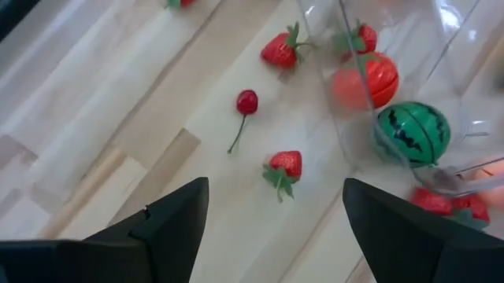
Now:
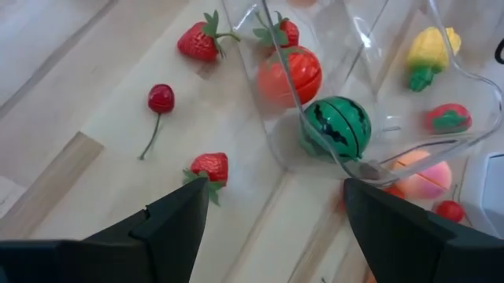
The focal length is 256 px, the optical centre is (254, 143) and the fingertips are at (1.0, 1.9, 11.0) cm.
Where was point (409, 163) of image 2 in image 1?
[497, 173]
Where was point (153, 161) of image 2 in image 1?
[239, 155]
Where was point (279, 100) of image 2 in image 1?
[352, 104]
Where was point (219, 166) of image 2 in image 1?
[294, 163]
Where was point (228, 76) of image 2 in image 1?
[305, 80]
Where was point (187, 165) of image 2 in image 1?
[266, 160]
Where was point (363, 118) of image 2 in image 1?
[441, 125]
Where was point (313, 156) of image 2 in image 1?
[384, 159]
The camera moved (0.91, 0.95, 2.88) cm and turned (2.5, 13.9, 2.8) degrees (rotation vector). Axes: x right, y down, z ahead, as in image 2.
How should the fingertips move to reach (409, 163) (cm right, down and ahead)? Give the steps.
In image 1: (497, 173)
Lens distortion: small
With the camera's turn undone = (497, 173) rotated by (-2.5, -13.9, -2.8) degrees = (401, 170)
Disparity in x = 401 - 409 = -8 px, too small to triangulate
Estimated depth ≈ 26.4 cm
Right of the camera ≈ 16.2 cm
Down from the camera ≈ 2.0 cm
Offset = (right, down, depth) - fingertips = (16.2, 2.0, 26.4) - (1.0, 1.9, 11.0) = (15.2, 0.1, 15.4) cm
Between the fingers? no
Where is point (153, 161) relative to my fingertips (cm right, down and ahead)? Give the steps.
In image 1: (239, 155)
Lens distortion: small
With the camera's turn undone = (239, 155) rotated by (-2.5, -13.9, -2.8) degrees = (175, 169)
Disparity in x = 175 - 153 = 22 px
Pixels from centre = 175 - 254 = -79 px
Depth = (focal length × move right - pixels from centre × move ahead) / disparity = (256 × 0.91 - (-79) × 2.88) / 22 = (232.96 - (-227.52)) / 22 = 460.48 / 22 = 20.9 cm
Right of the camera = (x - centre x) × depth / focal length = (153 - 254) × 20.9 / 256 = -8.2 cm
Down from the camera = (y - centre y) × depth / focal length = (161 - 143) × 20.9 / 256 = 1.5 cm
Offset = (right, down, depth) - fingertips = (-8.2, 1.5, 20.9) - (1.0, 1.9, 11.0) = (-9.2, -0.4, 9.9) cm
Between the fingers? no
